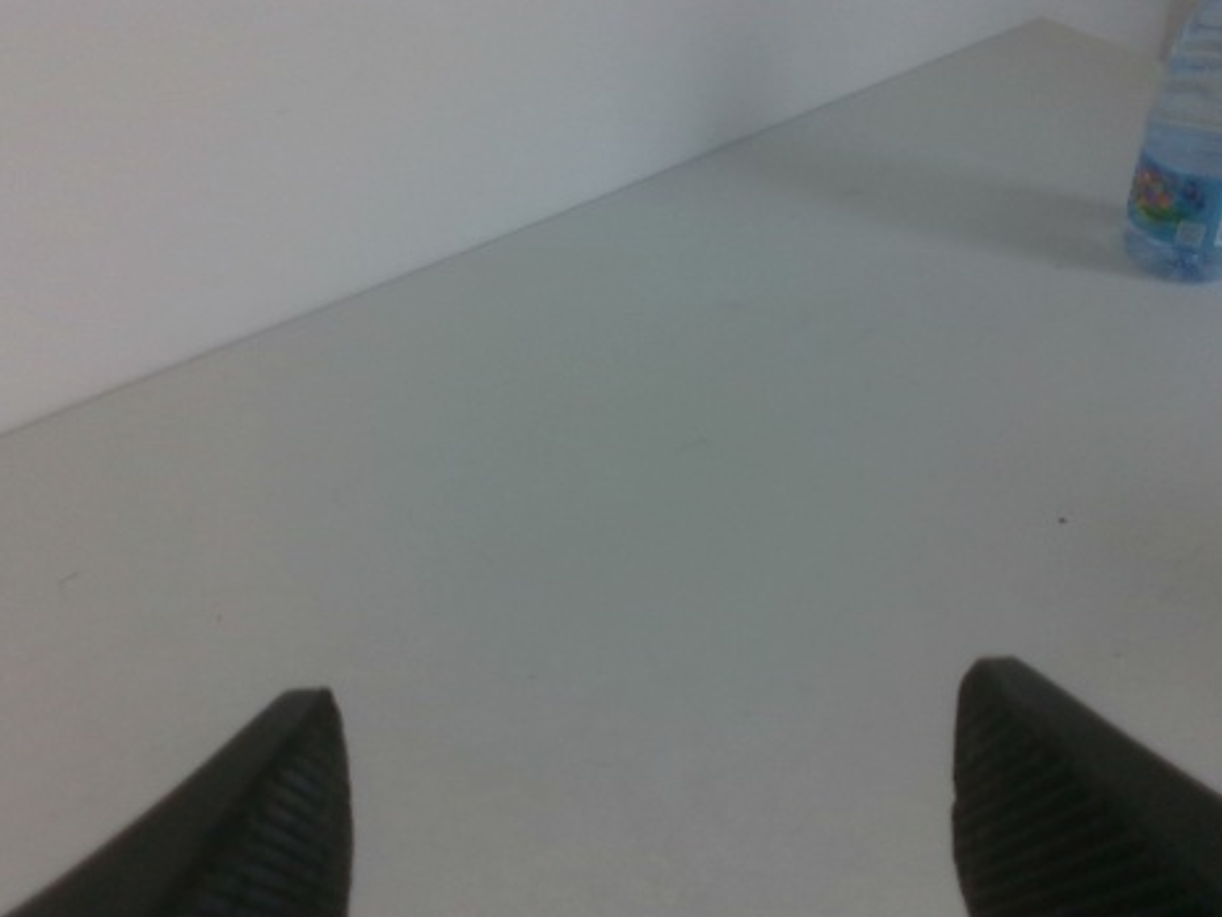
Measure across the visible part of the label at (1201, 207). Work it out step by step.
Real size ~ 3.3 cm
Edges: (1196, 247), (1205, 179)
Size in the image = sqrt((1205 - 1196)**2 + (247 - 179)**2) = 69 px
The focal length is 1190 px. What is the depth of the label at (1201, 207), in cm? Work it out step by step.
Depth = focal length * real size / size in the image = 1190 * 3.3 / 69 = 56.9 cm
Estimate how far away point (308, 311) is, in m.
0.65
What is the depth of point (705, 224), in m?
0.69
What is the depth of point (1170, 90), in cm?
55.9
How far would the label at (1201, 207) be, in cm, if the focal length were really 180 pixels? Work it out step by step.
Depth = focal length * real size / size in the image = 180 * 3.3 / 69 = 8.6 cm
